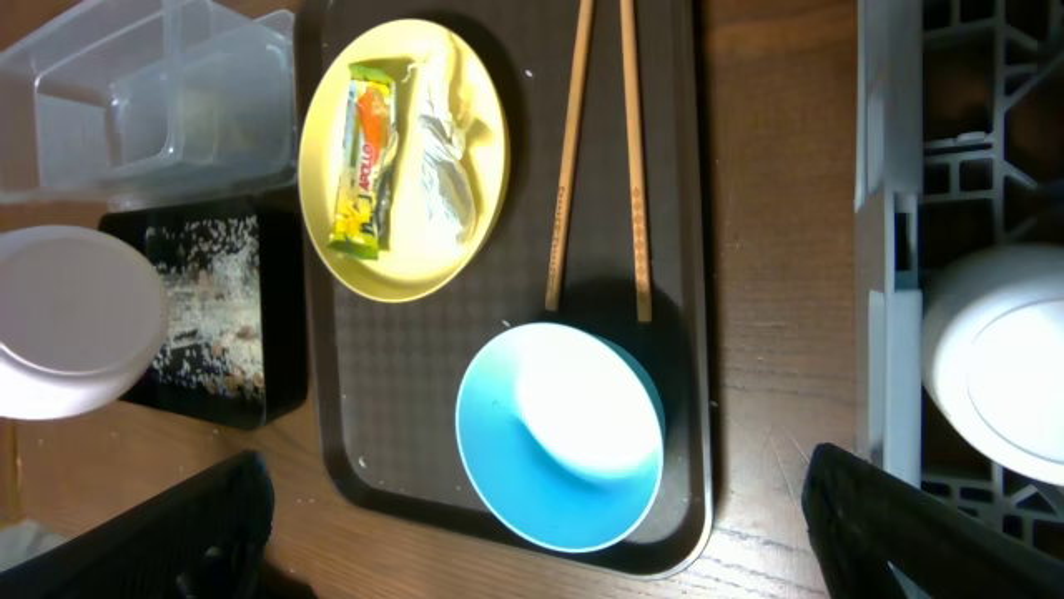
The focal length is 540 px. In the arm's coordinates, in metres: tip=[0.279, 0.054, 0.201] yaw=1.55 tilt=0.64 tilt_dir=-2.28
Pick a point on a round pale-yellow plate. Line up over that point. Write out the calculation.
Round pale-yellow plate: pixel (416, 267)
Where the gripper would land: (732, 351)
Offset right in the image: about -0.208 m
Offset up in the image: about 0.044 m
Image right, in the arm's axes = (cos(yaw), sin(yaw)) = (cos(1.55), sin(1.55)) = (0.021, 1.000)
Image up, in the arm's axes = (-sin(yaw), cos(yaw)) = (-1.000, 0.021)
Move = offset right * image right + offset up * image up = -0.208 * (0.021, 1.000) + 0.044 * (-1.000, 0.021) = (-0.048, -0.207) m
New position = tip + move = (0.279, 0.054) + (-0.048, -0.207) = (0.231, -0.153) m
Distance to move = sqrt((-0.048)^2 + (-0.207)^2) = 0.212 m
Lined up already (within 0.02 m)? 0.212 >= 0.02, so no
